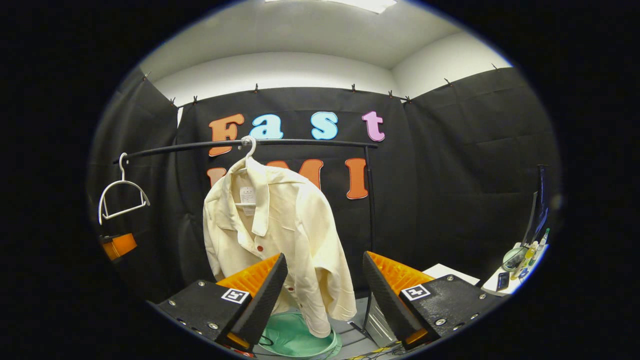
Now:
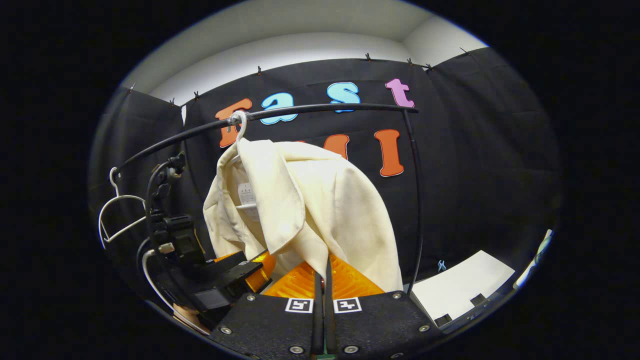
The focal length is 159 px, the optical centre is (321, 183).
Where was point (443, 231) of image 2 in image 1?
[404, 248]
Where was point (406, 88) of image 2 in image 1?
[380, 120]
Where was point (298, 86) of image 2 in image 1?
[287, 110]
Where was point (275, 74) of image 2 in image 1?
[269, 95]
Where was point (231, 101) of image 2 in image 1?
[226, 113]
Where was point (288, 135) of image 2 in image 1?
[273, 154]
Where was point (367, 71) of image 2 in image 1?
[349, 102]
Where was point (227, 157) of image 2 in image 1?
[236, 167]
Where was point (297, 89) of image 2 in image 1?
[285, 113]
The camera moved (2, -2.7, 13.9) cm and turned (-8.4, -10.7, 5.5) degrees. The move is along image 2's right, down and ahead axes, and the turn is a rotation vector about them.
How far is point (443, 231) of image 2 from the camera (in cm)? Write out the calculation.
Same point in image 1: (404, 248)
Lens distortion: too large to triangulate
Depth by eye ≈ 92.2 cm
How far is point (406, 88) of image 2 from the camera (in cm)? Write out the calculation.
Same point in image 1: (380, 120)
Lens distortion: too large to triangulate
Depth by eye ≈ 80.9 cm
